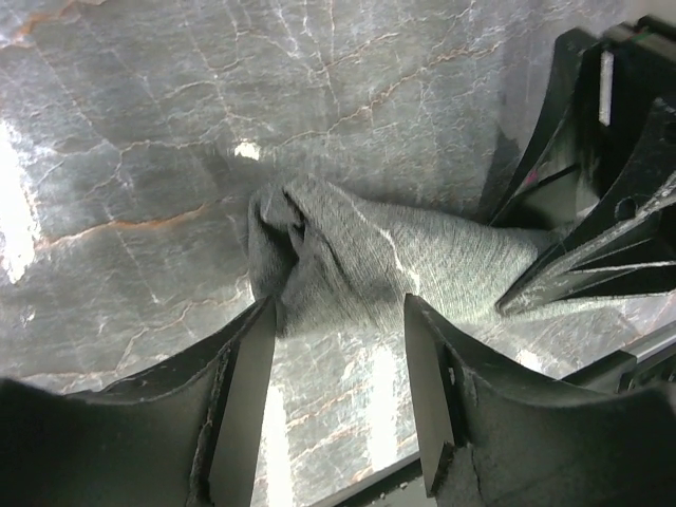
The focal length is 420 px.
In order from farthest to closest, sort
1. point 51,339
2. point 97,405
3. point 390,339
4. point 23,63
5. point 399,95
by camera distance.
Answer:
point 390,339 > point 399,95 > point 51,339 > point 23,63 > point 97,405

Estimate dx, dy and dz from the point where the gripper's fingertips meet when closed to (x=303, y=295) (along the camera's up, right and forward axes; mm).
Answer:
(3, -14, 14)

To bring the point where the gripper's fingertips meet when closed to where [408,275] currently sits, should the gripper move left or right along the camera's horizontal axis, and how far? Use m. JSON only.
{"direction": "right", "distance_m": 0.029}

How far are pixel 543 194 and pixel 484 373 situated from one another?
17.3 cm

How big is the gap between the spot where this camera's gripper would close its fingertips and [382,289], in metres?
0.030

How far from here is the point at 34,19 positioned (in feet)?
0.404

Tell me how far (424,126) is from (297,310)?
0.112 m

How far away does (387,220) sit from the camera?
174 mm

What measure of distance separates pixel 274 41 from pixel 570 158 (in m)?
0.155

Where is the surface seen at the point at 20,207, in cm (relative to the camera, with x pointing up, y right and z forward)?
(1.6, -10.6, 13.4)

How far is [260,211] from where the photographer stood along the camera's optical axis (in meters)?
0.168

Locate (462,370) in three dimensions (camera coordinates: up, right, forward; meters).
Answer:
(-0.023, 0.024, 0.083)

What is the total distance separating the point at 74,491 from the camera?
0.142ft

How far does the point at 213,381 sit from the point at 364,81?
0.149m

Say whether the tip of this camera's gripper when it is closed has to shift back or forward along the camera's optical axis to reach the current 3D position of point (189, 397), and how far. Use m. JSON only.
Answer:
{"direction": "back", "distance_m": 0.083}

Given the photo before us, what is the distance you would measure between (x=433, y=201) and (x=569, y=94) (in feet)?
0.260

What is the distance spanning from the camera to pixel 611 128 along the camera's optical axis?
0.636 feet

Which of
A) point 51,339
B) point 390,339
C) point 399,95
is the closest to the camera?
point 51,339

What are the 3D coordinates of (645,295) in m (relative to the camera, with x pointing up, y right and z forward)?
(-0.019, 0.146, 0.197)

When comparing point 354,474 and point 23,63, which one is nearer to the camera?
point 23,63

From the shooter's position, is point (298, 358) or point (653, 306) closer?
point (298, 358)

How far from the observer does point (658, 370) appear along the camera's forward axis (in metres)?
0.443

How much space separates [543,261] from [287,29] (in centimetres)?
15.3

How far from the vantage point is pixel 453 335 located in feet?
0.345

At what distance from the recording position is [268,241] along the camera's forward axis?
17.0 centimetres

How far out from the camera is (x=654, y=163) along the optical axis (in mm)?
148

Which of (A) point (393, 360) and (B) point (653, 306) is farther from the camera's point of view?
(B) point (653, 306)
